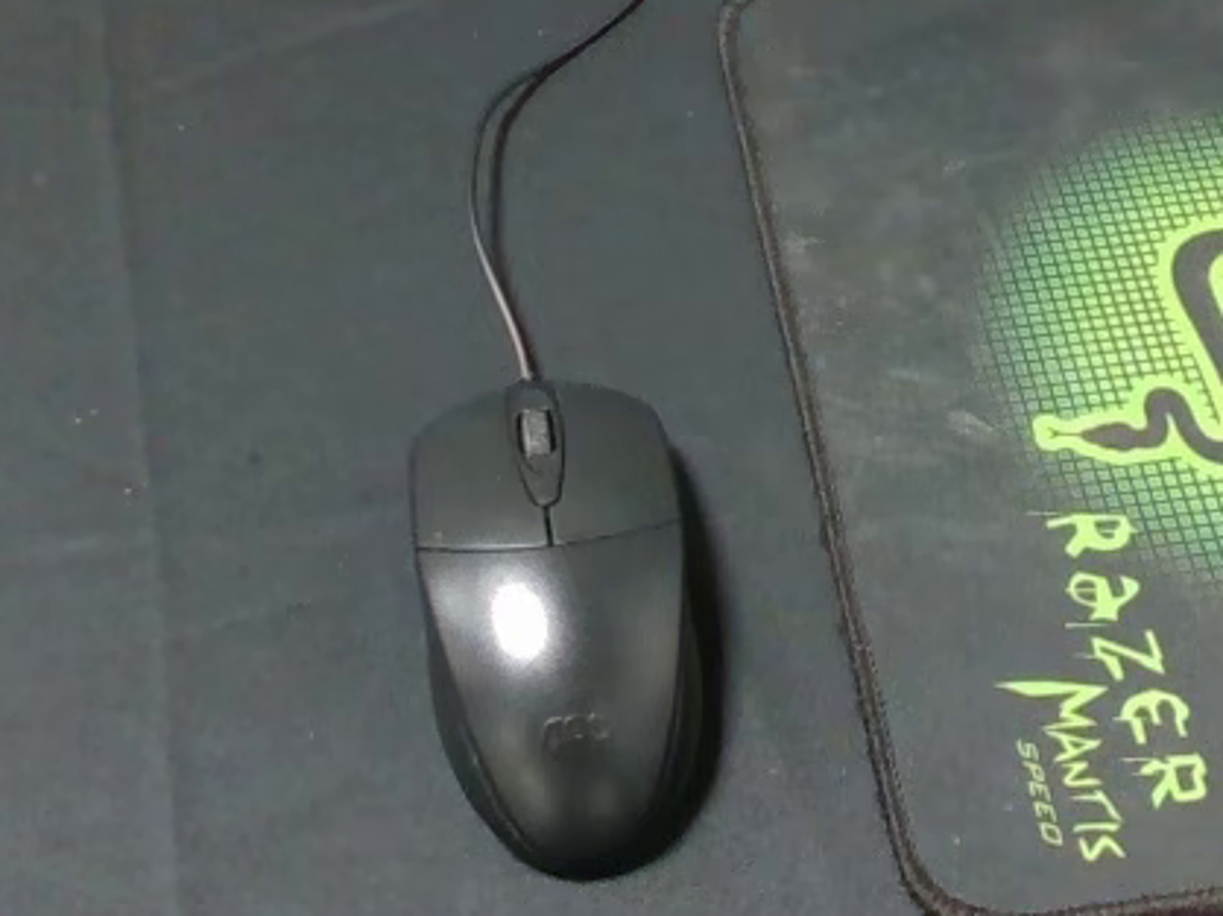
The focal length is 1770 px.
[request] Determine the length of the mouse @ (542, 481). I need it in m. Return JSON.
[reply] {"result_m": 0.110}
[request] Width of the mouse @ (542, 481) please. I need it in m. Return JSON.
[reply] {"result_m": 0.054}
